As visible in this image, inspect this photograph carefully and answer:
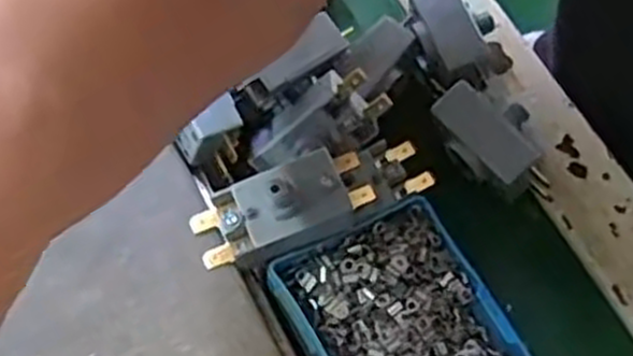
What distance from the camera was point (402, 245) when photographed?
0.323 metres

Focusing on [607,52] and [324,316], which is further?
[607,52]

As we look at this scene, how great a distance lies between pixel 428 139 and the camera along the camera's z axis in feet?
1.172

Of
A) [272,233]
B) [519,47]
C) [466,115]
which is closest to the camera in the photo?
[272,233]

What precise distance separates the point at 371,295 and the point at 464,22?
0.127 metres

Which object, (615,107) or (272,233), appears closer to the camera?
(272,233)

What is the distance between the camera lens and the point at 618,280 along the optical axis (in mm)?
331

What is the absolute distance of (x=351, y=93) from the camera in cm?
32.8

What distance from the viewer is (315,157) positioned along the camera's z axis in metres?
0.312

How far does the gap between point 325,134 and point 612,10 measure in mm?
131

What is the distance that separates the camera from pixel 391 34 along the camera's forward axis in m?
0.367

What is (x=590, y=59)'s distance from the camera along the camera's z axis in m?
0.355

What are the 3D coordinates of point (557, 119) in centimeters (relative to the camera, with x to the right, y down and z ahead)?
(10.5, -2.5, 36.8)

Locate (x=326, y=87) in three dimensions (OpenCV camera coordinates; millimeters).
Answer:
(4, -35, 332)

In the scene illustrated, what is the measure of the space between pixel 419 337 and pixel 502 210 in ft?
0.249

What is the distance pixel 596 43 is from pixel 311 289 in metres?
0.159

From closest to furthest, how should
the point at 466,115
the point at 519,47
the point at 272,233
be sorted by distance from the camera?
the point at 272,233 → the point at 466,115 → the point at 519,47

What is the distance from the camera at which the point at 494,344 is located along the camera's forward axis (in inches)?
12.16

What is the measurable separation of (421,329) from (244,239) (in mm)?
76

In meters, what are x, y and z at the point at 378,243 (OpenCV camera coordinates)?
(0.024, 0.026, 0.324)

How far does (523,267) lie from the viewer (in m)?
0.351

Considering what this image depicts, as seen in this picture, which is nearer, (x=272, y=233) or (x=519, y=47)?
(x=272, y=233)

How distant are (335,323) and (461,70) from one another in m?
0.120
